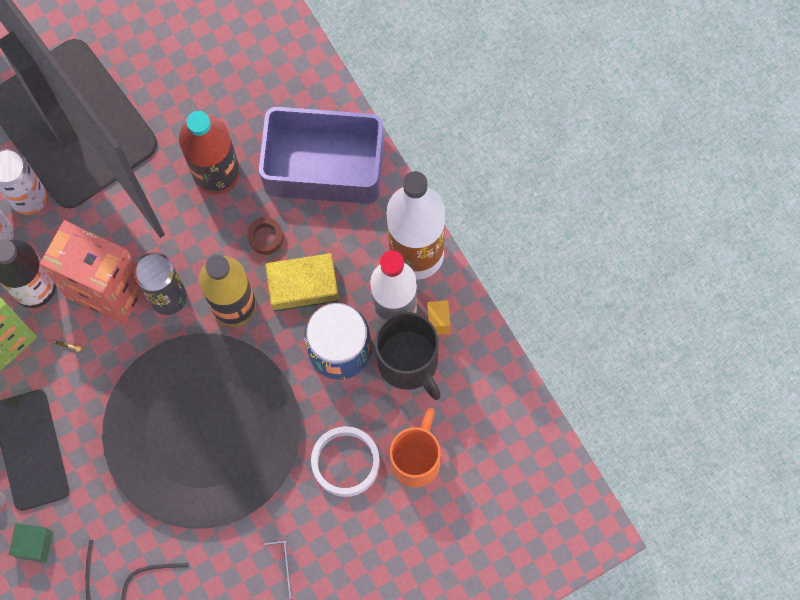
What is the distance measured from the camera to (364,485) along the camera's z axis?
2.257 m

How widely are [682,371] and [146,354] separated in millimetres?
1123

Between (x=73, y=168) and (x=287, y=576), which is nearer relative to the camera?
(x=287, y=576)

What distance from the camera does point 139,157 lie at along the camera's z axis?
240.0 centimetres

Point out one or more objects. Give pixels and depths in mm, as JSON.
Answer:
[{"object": "box", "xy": [92, 272], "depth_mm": 2192}]

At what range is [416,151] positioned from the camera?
124.32 inches

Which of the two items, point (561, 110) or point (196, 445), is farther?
point (561, 110)

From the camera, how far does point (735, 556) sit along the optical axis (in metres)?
2.950

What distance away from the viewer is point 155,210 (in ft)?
7.839

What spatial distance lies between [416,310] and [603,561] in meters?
0.425

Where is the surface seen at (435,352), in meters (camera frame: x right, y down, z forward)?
(0.047, 0.069, 2.224)

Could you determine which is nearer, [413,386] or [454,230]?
[413,386]

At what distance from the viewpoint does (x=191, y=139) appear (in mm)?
2238

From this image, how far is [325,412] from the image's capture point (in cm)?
230.8

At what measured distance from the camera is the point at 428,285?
7.721 ft

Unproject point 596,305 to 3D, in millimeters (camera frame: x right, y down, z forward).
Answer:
(358, 10, 3073)

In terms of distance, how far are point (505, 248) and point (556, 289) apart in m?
0.121

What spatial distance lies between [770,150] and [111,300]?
143.6 cm
